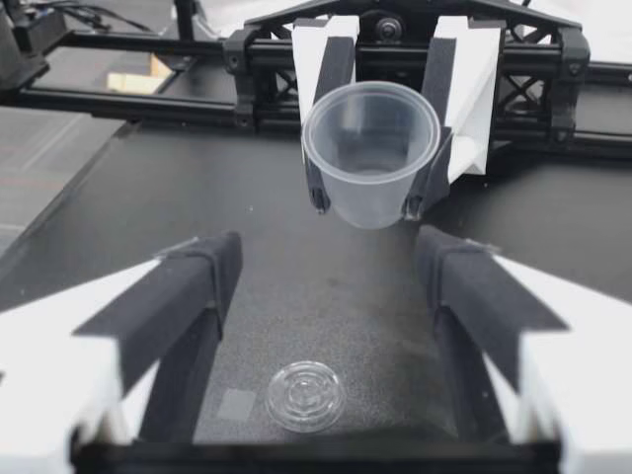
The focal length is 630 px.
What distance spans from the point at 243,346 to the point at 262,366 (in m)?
0.021

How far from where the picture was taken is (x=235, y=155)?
1.973 ft

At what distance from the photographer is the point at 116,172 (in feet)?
1.892

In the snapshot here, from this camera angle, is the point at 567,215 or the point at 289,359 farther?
the point at 567,215

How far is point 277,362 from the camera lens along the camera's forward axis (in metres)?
0.387

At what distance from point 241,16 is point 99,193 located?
36.5cm

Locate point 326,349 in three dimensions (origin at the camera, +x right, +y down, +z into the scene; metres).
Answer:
(0.008, 0.065, 0.397)

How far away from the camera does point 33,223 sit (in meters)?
0.514

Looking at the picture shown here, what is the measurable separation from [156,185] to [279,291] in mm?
186

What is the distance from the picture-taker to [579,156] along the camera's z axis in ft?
1.967

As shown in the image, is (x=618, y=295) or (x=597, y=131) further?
(x=597, y=131)

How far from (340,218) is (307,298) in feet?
0.326

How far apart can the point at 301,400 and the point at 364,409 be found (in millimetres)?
37

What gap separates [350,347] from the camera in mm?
397

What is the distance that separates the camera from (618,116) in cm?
67.1

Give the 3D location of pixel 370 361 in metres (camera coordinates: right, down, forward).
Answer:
(0.036, 0.072, 0.387)

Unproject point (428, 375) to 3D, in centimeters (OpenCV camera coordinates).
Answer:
(6.9, 7.8, 37.8)

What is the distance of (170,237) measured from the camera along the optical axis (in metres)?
0.493

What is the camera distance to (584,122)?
658mm

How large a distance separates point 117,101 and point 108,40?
0.203 metres

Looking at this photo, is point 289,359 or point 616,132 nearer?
point 289,359
